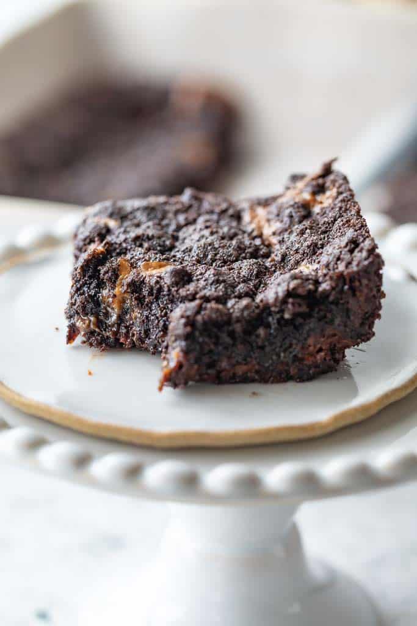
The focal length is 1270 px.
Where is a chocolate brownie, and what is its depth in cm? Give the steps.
Pixel: (229, 280)
Edges: (71, 287), (381, 277)
Apparent span = √((381 - 71)² + (287 - 277)²) = 310 px
Physical span ≈ 8.0 cm
Distance = focal length × physical span / apparent span = 1270 × 8.0 / 310 = 32.8 cm
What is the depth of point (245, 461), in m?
0.294
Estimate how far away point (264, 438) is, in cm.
29.7
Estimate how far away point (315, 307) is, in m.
0.315
